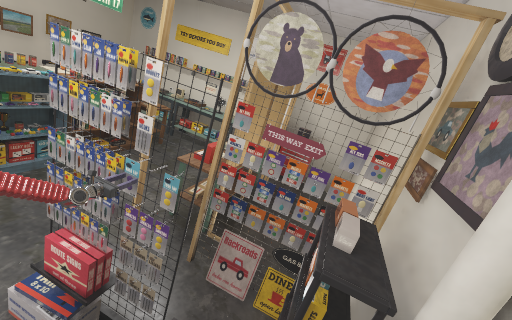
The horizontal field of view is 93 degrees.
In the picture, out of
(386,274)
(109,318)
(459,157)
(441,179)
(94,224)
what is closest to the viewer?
(386,274)

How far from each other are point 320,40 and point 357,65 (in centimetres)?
30.3

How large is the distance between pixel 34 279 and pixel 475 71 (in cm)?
317.2

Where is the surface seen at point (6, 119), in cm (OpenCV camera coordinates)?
(-291.9, -47.4, 285.6)

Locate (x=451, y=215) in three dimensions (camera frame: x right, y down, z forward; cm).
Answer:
(93.6, 26.6, 116.9)

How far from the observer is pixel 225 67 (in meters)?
5.729

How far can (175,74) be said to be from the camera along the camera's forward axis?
20.400 feet

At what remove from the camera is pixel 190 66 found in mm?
6029

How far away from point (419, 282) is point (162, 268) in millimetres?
2093

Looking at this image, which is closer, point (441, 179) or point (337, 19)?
point (441, 179)

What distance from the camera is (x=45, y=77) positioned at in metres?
2.870

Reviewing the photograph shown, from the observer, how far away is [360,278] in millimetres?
1042

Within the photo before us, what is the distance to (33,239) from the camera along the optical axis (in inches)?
87.30

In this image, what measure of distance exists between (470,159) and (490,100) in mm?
315

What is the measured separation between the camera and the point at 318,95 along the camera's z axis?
516.2cm

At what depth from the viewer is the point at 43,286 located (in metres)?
1.619

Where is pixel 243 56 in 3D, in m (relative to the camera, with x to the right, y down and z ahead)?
(-0.096, -0.792, 1.867)

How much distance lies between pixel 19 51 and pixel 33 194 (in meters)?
5.553

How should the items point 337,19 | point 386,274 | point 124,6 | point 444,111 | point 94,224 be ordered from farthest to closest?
point 124,6 > point 337,19 > point 444,111 > point 94,224 > point 386,274

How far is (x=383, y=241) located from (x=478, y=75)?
1.257m

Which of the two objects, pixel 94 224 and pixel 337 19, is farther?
pixel 337 19

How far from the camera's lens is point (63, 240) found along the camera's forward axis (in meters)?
1.457

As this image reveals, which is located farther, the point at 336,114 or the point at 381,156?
the point at 336,114
